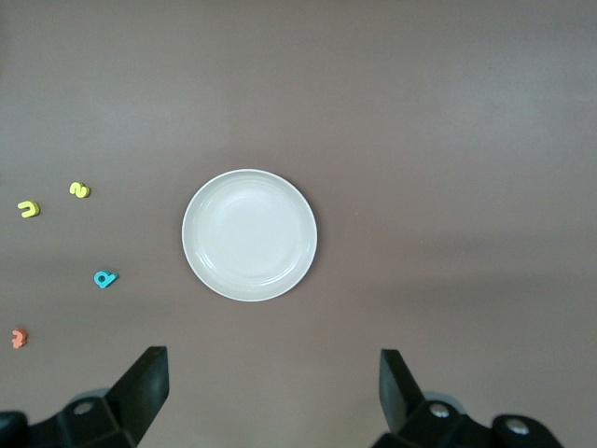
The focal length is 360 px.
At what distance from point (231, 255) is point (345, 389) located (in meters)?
0.291

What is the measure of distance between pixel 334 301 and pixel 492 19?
46.5cm

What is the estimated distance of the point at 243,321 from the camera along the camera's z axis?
0.579 m

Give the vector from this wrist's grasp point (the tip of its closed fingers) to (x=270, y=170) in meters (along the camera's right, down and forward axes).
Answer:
(-0.034, -0.142, 0.375)

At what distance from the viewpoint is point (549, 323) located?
567 millimetres

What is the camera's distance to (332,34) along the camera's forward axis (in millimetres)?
506

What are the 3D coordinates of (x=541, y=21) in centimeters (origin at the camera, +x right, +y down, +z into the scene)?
(33.5, -28.4, 49.8)

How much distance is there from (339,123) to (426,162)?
0.466 ft

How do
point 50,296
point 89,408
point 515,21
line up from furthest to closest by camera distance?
point 50,296, point 515,21, point 89,408

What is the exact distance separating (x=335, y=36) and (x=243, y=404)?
1.947 feet

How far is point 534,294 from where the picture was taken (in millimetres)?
560

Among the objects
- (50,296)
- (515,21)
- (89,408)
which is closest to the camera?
(89,408)

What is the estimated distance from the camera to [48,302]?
58.2cm

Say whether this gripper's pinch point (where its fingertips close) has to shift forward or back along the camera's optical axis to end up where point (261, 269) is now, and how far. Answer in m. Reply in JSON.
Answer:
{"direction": "forward", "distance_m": 0.395}

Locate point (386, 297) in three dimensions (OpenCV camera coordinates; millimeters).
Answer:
(135, 113, 567)

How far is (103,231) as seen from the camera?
22.05 inches

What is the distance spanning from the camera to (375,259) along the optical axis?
558 millimetres

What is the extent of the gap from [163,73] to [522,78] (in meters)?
0.516

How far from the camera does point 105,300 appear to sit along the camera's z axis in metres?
0.579

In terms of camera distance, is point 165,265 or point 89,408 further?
point 165,265

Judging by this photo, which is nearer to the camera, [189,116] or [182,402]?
[189,116]

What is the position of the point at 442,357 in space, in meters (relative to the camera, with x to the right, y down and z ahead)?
(0.229, 0.214, 0.580)

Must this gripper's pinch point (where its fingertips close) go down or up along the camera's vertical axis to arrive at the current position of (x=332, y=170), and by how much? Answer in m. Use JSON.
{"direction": "up", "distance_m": 0.142}

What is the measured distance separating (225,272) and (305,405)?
0.264 meters

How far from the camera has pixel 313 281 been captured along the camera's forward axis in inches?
22.26

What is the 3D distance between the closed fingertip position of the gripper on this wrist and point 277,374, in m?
0.469
